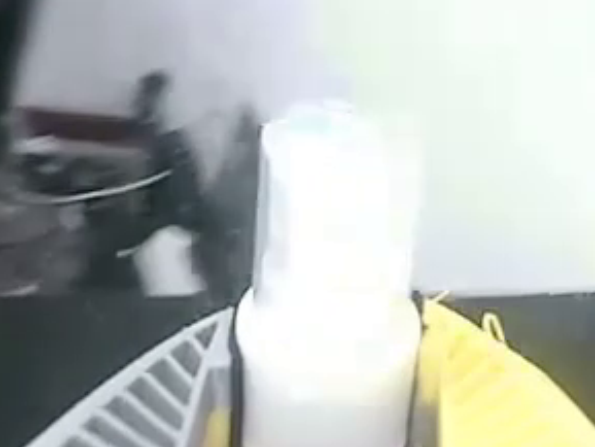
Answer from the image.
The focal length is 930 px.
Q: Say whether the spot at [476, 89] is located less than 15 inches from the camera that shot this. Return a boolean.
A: false
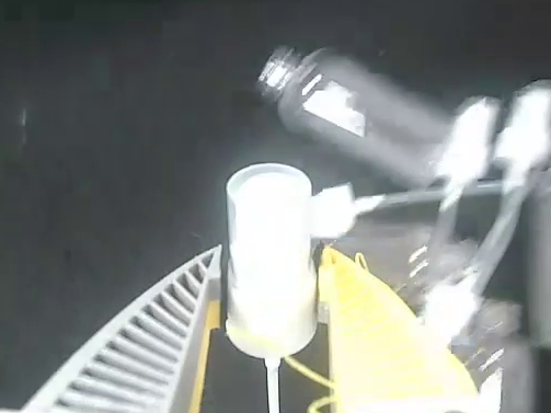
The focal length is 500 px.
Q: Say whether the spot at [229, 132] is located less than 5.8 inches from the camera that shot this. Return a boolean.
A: false
